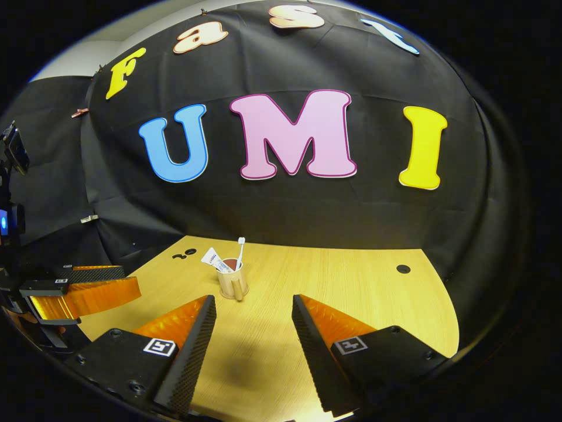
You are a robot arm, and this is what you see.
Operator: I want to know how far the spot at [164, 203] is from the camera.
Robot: That's 751mm.
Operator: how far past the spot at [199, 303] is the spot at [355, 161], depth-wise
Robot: Close to 392mm.
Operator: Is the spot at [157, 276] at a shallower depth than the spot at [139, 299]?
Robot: no
